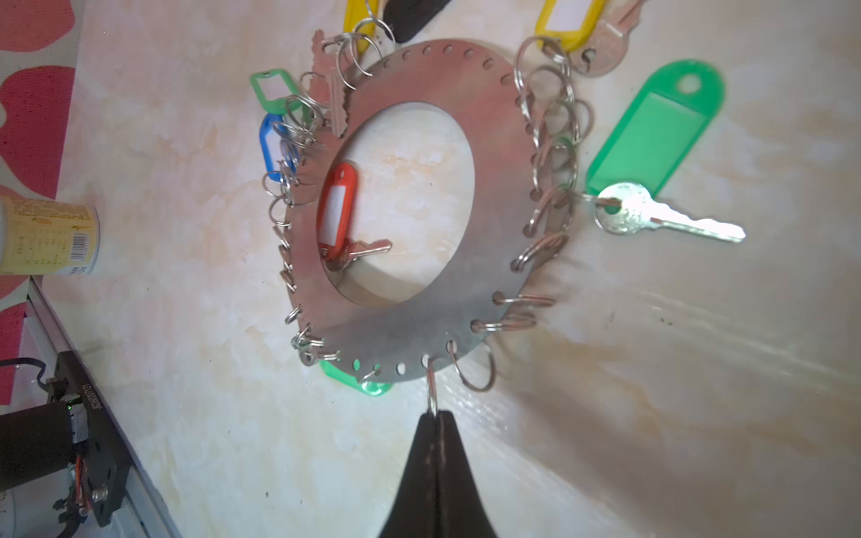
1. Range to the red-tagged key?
roughly 157 millimeters
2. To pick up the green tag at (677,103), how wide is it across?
roughly 22 millimeters
